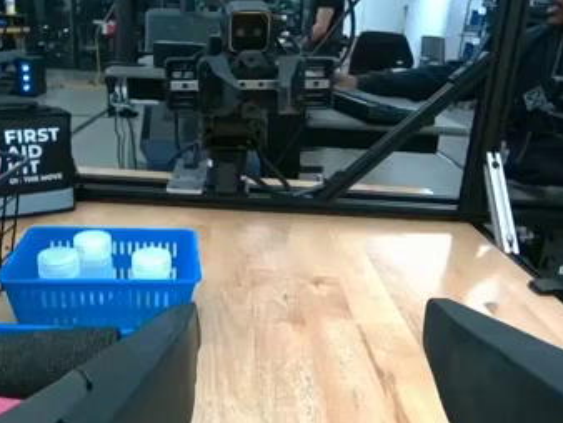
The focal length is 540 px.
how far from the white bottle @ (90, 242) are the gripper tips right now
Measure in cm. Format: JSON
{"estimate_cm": 37.1}
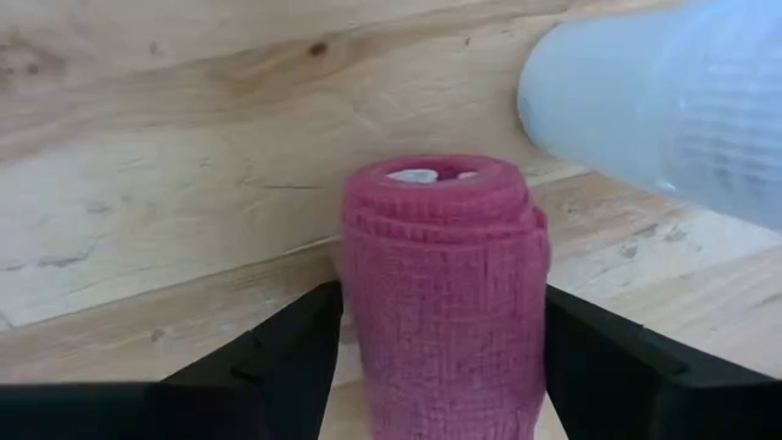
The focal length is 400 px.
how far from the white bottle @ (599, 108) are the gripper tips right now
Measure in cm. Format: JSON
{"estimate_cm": 6.1}
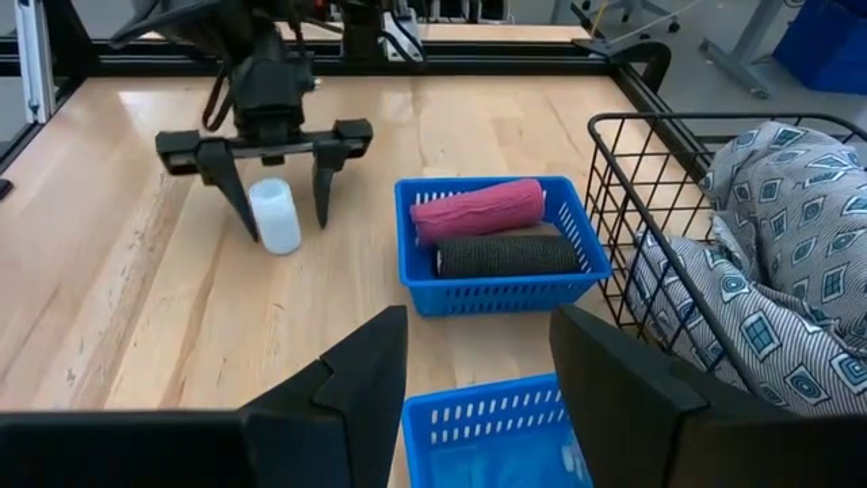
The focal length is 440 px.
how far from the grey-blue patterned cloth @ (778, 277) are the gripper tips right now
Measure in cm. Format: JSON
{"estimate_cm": 28.3}
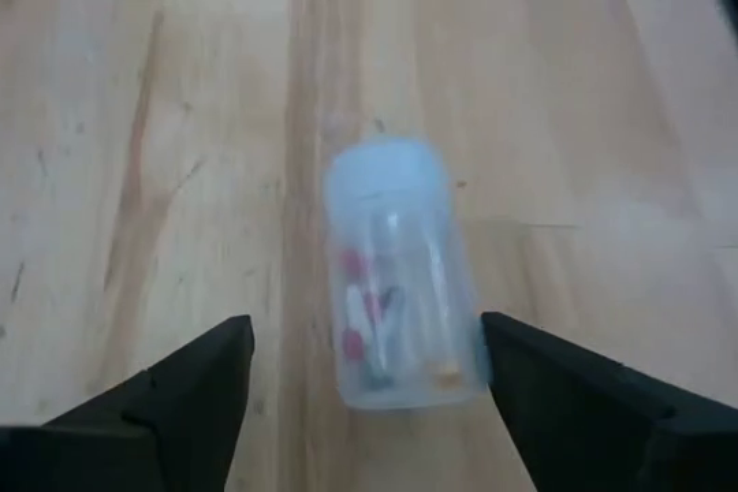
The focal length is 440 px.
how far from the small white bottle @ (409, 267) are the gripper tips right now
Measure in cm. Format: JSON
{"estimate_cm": 1.8}
